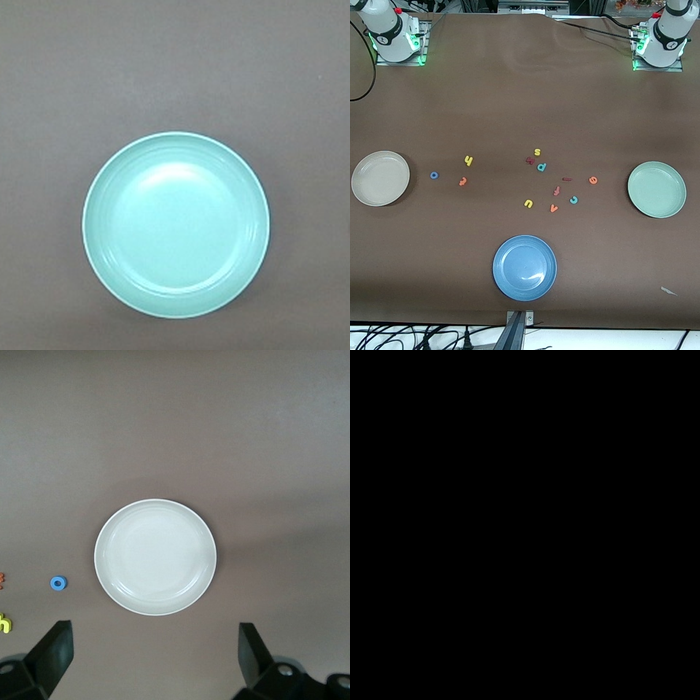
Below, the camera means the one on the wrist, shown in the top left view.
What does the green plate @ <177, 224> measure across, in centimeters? 19.8cm
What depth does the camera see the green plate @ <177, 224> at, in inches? 22.7in
